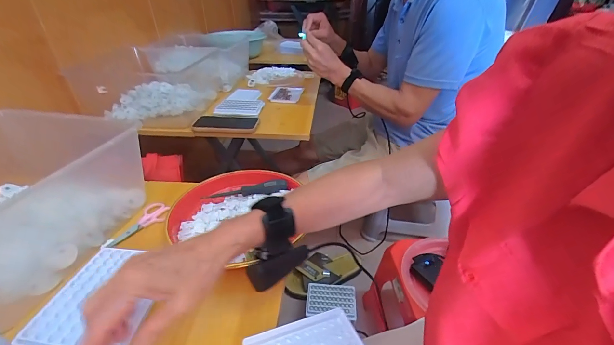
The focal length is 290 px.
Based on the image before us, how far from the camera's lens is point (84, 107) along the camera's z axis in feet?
2.363

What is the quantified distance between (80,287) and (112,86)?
643 millimetres

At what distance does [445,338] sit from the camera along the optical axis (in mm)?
280

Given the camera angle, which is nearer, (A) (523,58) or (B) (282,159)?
(A) (523,58)

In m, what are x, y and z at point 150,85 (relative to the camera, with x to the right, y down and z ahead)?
(-0.471, -0.264, 0.880)

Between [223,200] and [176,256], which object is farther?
[223,200]

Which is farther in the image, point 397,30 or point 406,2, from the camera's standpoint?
point 397,30

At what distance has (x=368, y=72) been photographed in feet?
3.295

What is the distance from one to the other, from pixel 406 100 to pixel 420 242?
1.161 ft

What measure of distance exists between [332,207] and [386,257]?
491 millimetres

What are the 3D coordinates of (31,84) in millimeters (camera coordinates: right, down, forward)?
(-598, -192, 633)

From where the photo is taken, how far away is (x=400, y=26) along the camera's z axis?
820mm

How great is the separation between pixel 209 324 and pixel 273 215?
15.0 cm

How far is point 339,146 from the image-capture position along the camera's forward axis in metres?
1.147

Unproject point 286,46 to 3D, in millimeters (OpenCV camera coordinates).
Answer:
(-99, -610, 1407)

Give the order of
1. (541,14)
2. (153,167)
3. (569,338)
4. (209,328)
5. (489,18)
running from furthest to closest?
(541,14) > (153,167) > (489,18) > (209,328) > (569,338)

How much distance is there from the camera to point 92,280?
1.142 ft

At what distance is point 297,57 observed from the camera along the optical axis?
1.344 metres

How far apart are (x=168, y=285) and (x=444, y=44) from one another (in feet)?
2.316

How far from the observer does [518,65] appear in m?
0.212

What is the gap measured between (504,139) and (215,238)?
0.260 meters

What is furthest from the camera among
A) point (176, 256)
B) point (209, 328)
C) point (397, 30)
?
point (397, 30)

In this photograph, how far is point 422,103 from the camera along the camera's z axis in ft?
2.444
